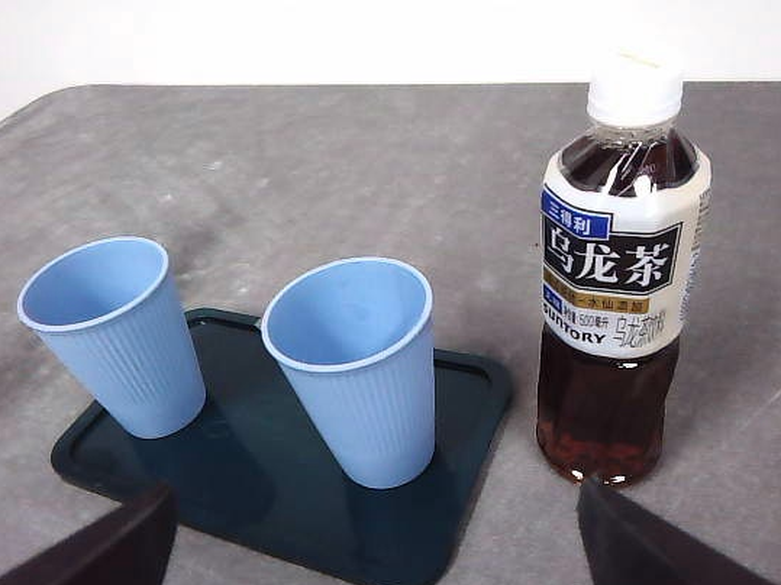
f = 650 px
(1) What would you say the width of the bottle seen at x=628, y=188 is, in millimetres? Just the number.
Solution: 55
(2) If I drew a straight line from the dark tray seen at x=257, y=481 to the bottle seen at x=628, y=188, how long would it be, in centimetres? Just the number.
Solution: 25.4
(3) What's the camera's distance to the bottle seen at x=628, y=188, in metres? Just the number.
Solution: 0.219
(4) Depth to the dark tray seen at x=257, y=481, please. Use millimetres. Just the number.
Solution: 375
